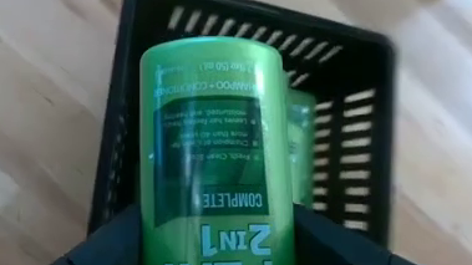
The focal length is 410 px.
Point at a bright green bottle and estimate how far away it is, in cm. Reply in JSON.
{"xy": [209, 162], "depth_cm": 9.0}
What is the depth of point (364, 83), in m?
0.17
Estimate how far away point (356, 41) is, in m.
0.16
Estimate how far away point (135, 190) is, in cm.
14.2
